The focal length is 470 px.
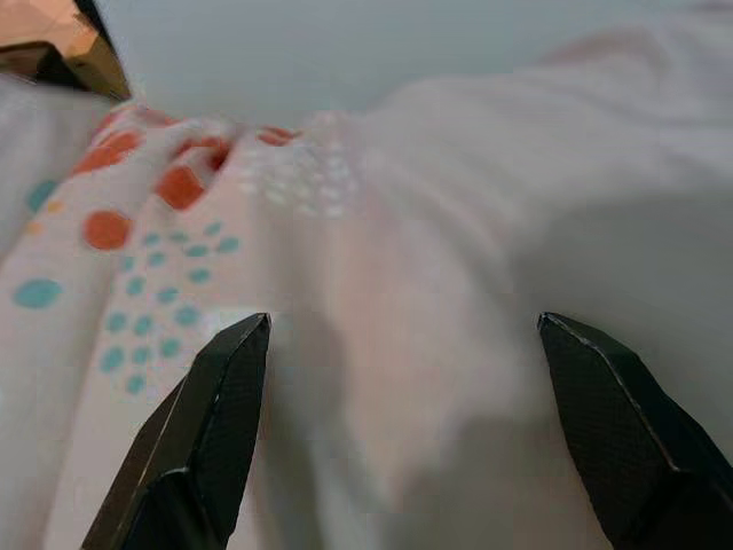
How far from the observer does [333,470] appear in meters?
0.099

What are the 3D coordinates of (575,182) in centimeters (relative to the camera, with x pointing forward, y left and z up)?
(14.1, -6.4, 2.6)

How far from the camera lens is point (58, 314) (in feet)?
0.433

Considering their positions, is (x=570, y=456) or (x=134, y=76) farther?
(x=134, y=76)

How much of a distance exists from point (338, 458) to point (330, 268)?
2.05 inches

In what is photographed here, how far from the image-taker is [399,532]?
0.093m

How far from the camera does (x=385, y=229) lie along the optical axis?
0.139 meters

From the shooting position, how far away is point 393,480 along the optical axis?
0.320ft

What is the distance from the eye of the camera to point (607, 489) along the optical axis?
3.17 inches

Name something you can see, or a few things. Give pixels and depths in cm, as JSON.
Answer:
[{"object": "spotted fabric", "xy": [172, 264], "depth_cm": 13.6}]

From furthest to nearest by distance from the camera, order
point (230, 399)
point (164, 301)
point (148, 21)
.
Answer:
point (148, 21), point (164, 301), point (230, 399)

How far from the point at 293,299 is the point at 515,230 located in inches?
2.65

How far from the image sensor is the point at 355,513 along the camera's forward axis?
9.5 cm

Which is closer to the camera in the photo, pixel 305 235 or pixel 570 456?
pixel 570 456

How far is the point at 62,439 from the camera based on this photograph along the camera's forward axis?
0.352 ft

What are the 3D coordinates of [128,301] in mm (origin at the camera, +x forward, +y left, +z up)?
(129, 66, -9)

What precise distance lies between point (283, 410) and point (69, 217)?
0.115 metres

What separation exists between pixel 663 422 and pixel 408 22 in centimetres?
25.8
